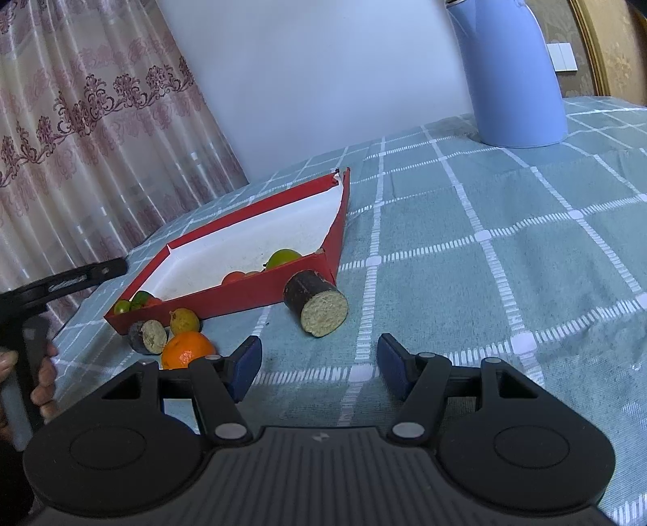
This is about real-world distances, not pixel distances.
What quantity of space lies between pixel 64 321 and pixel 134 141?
0.753 meters

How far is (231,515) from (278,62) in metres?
1.315

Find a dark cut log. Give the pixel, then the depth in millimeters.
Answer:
(317,302), 184 millimeters

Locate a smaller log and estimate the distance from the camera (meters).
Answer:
(148, 337), 0.254 meters

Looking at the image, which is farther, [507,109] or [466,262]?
[507,109]

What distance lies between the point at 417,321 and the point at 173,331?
0.680ft

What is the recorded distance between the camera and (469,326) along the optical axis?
0.495 ft

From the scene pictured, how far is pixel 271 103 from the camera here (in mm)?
1144

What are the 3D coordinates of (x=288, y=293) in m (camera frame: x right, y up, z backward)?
(-0.021, -0.016, -0.202)

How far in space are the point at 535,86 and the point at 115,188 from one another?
1.340 metres

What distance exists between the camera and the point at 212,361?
3.64 inches

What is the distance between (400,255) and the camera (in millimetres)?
231

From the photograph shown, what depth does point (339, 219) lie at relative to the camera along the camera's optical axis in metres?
0.263

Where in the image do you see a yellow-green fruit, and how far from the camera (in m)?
[185,321], 0.249 m

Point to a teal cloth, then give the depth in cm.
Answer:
(505,227), 20.2 cm

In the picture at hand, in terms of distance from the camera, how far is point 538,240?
6.83 inches

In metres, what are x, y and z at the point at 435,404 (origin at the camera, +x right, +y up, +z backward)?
(0.028, -0.033, -0.065)

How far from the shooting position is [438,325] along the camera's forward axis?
0.531 ft

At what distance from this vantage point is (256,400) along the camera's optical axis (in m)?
0.168

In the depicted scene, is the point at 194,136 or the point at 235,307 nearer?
the point at 235,307

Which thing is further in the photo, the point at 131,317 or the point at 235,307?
the point at 131,317
